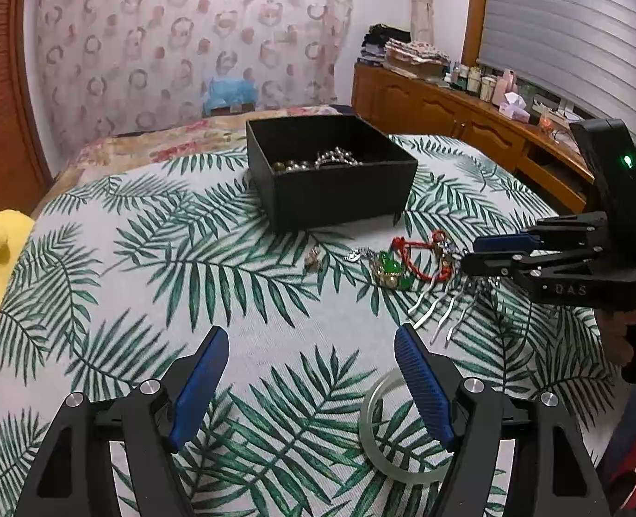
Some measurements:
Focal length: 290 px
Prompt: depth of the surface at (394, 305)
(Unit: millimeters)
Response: Close to 188 mm.

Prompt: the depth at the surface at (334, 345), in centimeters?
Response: Close to 16.4 cm.

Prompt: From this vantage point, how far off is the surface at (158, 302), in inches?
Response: The depth is 6.8 in.

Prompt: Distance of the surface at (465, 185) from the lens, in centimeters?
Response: I'd estimate 32.4 cm.

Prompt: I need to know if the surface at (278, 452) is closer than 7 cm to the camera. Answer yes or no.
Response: No.

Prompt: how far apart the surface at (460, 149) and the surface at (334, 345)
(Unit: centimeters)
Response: Best guess: 42.0 cm.

